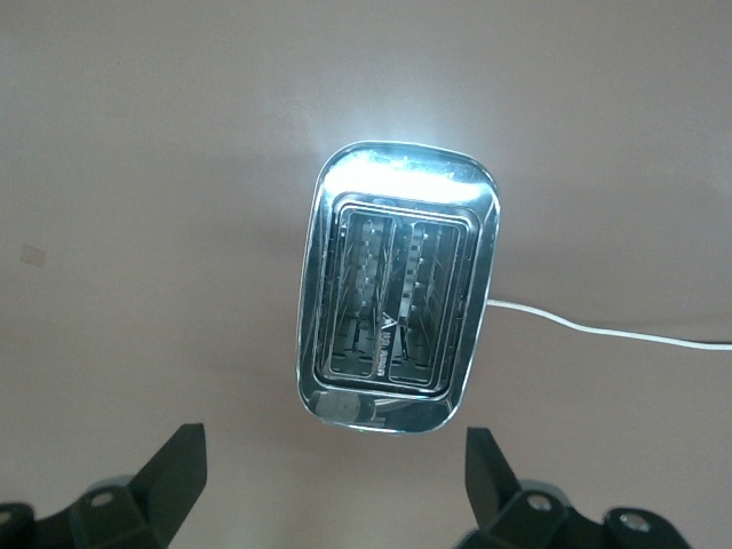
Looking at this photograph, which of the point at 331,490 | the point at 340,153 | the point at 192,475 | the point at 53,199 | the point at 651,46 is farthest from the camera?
the point at 331,490

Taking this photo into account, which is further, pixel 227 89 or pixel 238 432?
pixel 238 432

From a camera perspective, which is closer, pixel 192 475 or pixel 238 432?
pixel 192 475

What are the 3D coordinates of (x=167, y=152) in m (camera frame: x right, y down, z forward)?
(-0.239, -0.147, 0.523)

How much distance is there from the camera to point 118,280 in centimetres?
55.5

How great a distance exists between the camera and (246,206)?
535mm

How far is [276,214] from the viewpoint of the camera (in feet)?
1.762

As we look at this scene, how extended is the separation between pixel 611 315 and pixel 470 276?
30.1cm

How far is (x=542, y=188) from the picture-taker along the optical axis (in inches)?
20.67

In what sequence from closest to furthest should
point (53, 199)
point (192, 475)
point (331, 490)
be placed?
point (192, 475), point (53, 199), point (331, 490)

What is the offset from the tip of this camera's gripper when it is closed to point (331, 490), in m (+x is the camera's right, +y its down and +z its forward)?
(-0.042, 0.241, 0.455)

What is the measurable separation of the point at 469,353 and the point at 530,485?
0.342 metres

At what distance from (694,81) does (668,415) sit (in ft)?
1.370

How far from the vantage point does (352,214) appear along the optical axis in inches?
14.03

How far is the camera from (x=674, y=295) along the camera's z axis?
0.550 metres

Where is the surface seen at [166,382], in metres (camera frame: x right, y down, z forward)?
(-0.270, 0.142, 0.586)

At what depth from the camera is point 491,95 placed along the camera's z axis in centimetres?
50.4

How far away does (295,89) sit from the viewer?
1.659ft

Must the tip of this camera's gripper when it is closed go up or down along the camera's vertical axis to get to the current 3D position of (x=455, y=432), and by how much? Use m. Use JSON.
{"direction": "down", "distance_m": 0.152}

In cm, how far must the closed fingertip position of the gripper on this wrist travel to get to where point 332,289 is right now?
21.4

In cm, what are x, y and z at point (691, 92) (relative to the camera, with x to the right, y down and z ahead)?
(36.7, -21.0, 49.9)

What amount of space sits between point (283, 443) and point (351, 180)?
0.412 metres

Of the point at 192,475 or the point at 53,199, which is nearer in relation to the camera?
the point at 192,475

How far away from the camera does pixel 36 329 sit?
0.569 m

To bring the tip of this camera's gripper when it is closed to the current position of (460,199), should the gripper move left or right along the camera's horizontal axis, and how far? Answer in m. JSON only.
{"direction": "right", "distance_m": 0.082}

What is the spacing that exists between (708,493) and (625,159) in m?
0.479

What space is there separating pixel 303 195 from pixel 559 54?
1.090 feet
